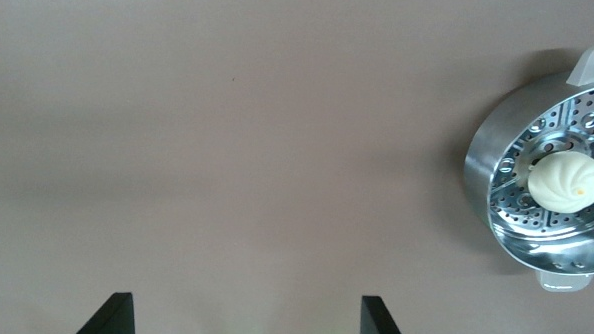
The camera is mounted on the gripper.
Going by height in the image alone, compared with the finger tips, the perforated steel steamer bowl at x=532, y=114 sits higher.
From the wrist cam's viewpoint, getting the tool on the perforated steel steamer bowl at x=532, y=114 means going up.
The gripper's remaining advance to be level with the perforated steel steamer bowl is 0.25 metres.
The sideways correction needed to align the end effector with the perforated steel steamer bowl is 0.28 metres to the right.
